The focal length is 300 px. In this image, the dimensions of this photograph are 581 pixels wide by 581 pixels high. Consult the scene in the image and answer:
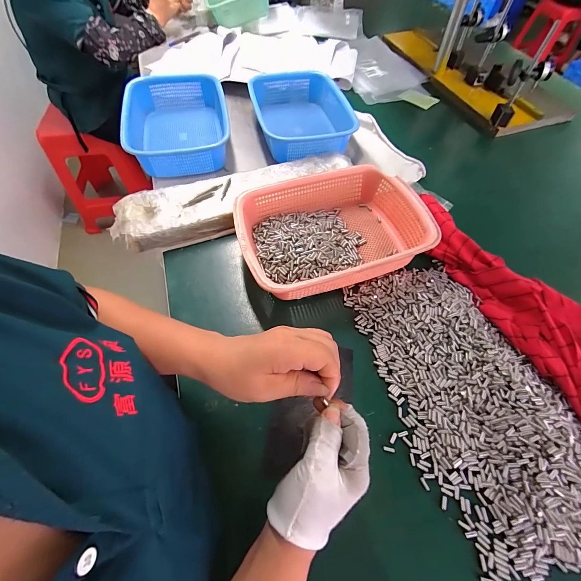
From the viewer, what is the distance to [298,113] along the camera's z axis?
77.9 cm

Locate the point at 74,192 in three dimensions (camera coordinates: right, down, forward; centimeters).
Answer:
(-92.2, -41.7, 126.2)

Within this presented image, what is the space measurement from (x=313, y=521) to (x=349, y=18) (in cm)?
137.1

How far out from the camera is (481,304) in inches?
17.93

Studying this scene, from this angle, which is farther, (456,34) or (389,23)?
(389,23)

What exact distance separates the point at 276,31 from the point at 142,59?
0.466 metres

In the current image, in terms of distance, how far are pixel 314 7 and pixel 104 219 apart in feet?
3.996

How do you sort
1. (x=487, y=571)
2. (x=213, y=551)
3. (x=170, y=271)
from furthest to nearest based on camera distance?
(x=170, y=271) → (x=487, y=571) → (x=213, y=551)

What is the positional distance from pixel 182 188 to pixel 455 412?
554 millimetres

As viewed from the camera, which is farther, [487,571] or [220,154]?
[220,154]

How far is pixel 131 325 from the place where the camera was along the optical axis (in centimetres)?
31.0

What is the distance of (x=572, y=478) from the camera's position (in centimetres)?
32.9

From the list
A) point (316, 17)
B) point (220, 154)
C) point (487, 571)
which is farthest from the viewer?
point (316, 17)

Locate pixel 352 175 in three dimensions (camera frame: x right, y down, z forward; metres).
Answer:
(0.113, -0.211, 0.541)

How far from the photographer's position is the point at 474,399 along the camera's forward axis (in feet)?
1.247

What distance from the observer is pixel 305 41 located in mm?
1023

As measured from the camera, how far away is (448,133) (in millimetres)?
793

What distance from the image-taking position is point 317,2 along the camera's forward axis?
3.477 feet

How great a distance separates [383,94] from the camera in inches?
32.58

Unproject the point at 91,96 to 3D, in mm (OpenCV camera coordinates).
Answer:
(-669, -655, 998)

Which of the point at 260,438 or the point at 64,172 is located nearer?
the point at 260,438

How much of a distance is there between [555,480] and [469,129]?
80.8 centimetres

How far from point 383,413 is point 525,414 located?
16.7cm
